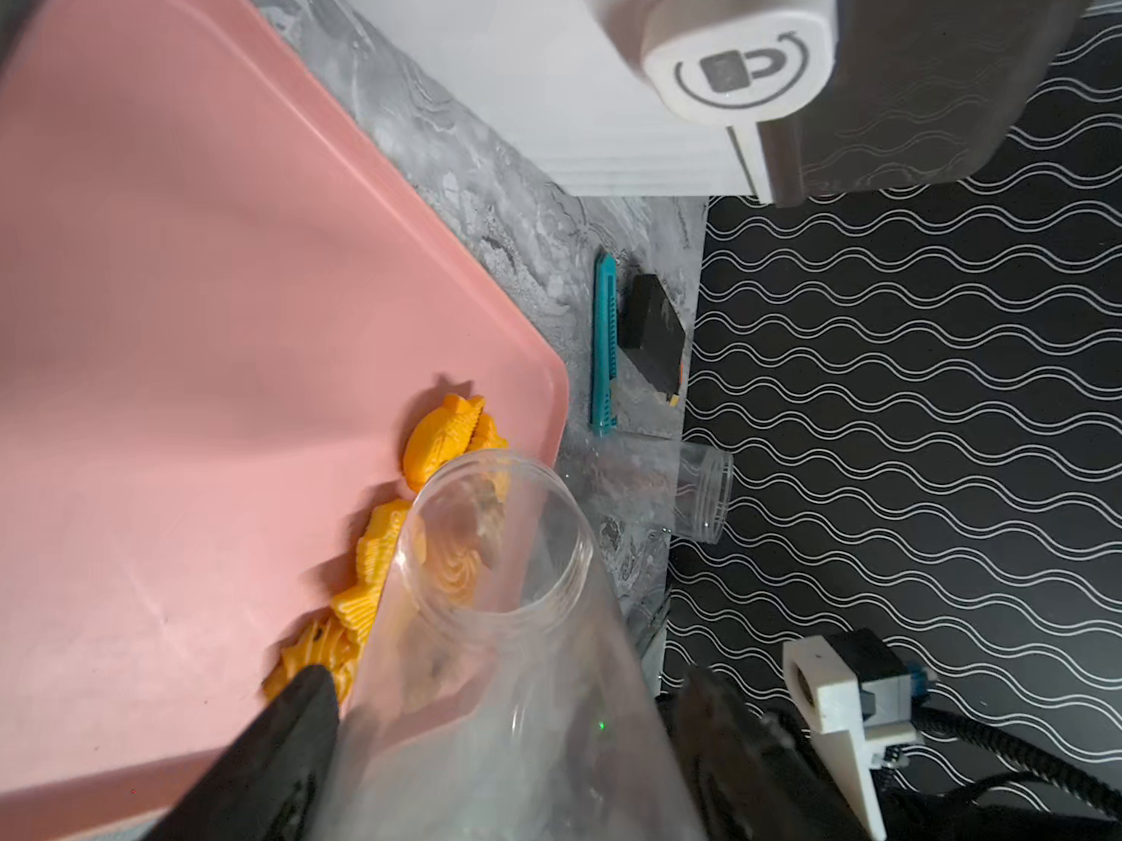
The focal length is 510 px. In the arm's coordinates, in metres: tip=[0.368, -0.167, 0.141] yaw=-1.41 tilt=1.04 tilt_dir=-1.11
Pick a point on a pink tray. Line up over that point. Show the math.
Pink tray: at (177, 312)
Spot straight below the gripper: (179, 540)
Gap right in the picture ~ 0.008 m
Gap up in the picture ~ 0.066 m
Picture right, in the arm's axes = (cos(yaw), sin(yaw)) = (cos(-1.41), sin(-1.41)) = (0.160, -0.987)
Picture up, in the arm's axes = (-sin(yaw), cos(yaw)) = (0.987, 0.160)
Move = gap right * picture right + gap up * picture up = 0.008 * (0.160, -0.987) + 0.066 * (0.987, 0.160) = (0.066, 0.003) m
Goal = tip + move = (0.368, -0.167) + (0.066, 0.003) = (0.434, -0.164) m
Distance to move = sqrt(0.066**2 + 0.003**2) = 0.066 m
Lined up already (within 0.02 m)? 0.066 >= 0.02, so no
